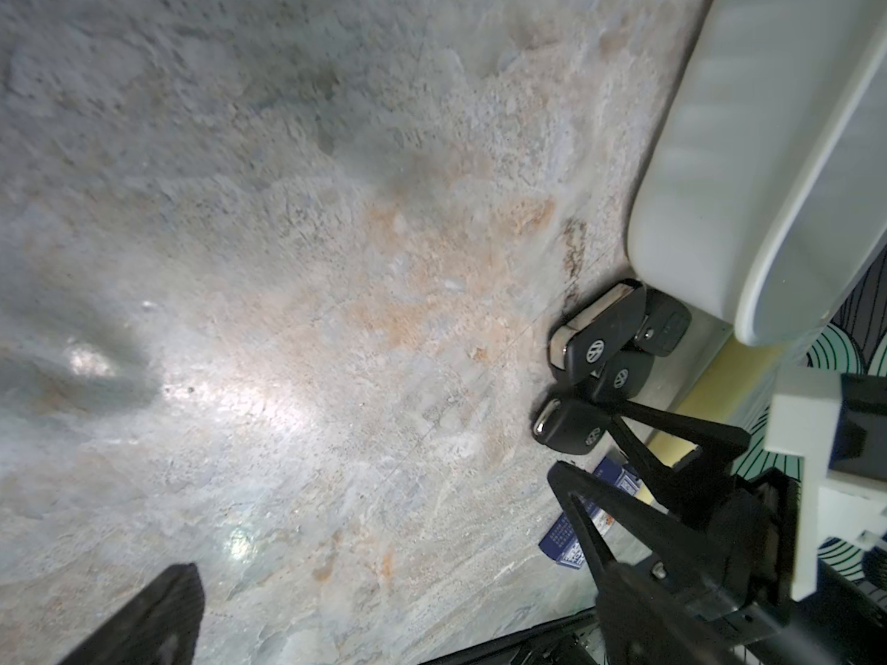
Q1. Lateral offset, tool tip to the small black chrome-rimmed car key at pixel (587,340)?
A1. right by 9.5 cm

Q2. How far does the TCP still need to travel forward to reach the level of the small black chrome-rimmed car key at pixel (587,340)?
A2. approx. 12.1 cm

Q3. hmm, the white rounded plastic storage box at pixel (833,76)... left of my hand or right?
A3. right

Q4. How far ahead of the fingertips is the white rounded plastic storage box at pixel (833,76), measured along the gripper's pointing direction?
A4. approx. 8.9 cm

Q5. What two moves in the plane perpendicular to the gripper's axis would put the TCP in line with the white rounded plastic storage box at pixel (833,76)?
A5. right by 13.8 cm / up by 10.2 cm

